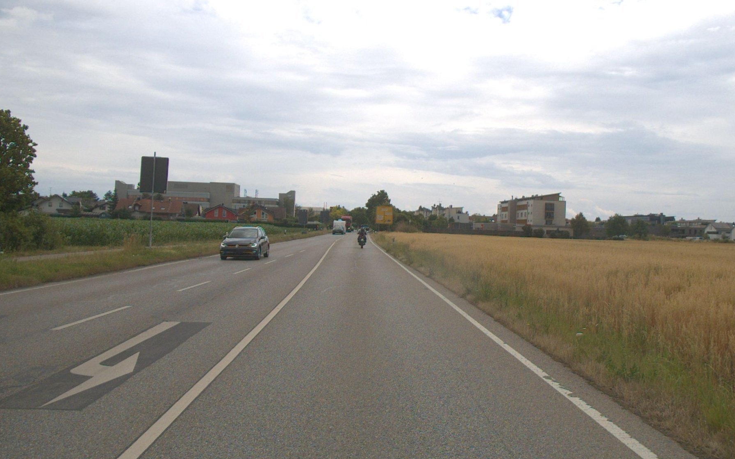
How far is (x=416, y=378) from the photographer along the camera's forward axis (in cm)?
700

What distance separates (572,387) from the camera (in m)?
6.71

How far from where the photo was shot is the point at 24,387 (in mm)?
6234

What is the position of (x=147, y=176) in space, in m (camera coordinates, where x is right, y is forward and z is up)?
(-10.02, 30.27, 2.32)

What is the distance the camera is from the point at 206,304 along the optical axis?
43.0 ft

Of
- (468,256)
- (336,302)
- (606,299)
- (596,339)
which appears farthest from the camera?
(468,256)

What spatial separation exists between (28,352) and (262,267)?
18073mm

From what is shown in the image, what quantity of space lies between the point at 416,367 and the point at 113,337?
14.1ft

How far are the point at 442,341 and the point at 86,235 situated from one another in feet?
118

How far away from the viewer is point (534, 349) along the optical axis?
8926 millimetres

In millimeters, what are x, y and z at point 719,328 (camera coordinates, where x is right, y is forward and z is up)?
(4241, 7948, -1144)

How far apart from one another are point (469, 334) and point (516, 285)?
4.94 meters

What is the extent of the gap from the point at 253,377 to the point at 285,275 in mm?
14678

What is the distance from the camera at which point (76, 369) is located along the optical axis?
710 centimetres

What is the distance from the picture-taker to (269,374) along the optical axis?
23.0 feet

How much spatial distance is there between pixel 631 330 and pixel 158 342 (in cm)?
649

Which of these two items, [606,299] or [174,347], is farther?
[606,299]

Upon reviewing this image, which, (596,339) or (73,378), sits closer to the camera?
(73,378)

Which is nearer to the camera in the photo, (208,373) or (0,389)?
(0,389)

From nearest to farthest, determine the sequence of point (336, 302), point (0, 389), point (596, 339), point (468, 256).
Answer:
point (0, 389) → point (596, 339) → point (336, 302) → point (468, 256)

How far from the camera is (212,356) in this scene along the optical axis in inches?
313

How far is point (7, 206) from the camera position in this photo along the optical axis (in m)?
32.8

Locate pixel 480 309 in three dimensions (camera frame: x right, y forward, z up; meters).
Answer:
(2.31, 13.52, -1.57)
